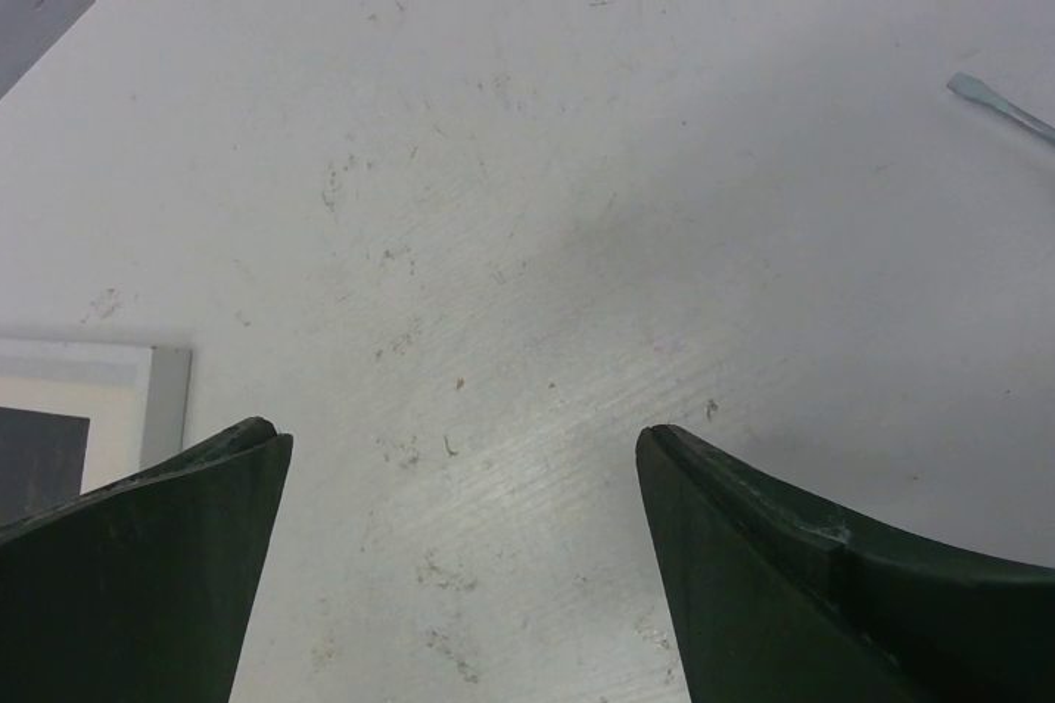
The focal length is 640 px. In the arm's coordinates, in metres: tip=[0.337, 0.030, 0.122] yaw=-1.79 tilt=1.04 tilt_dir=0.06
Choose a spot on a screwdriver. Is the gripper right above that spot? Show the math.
Screwdriver: at (965, 84)
Spot straight below the gripper: (592, 427)
Error right in the picture: about 0.133 m
Error up in the picture: about 0.118 m
Picture right, in the arm's axes = (cos(yaw), sin(yaw)) = (cos(-1.79), sin(-1.79)) = (-0.217, -0.976)
Picture up, in the arm's axes = (-sin(yaw), cos(yaw)) = (0.976, -0.217)
Move = error right * picture right + error up * picture up = 0.133 * (-0.217, -0.976) + 0.118 * (0.976, -0.217) = (0.086, -0.155) m
New position = tip + move = (0.337, 0.030) + (0.086, -0.155) = (0.423, -0.125) m
Distance to move = sqrt(0.086^2 + (-0.155)^2) = 0.177 m
Lined up (within 0.02 m)? 0.177 >= 0.02, so no
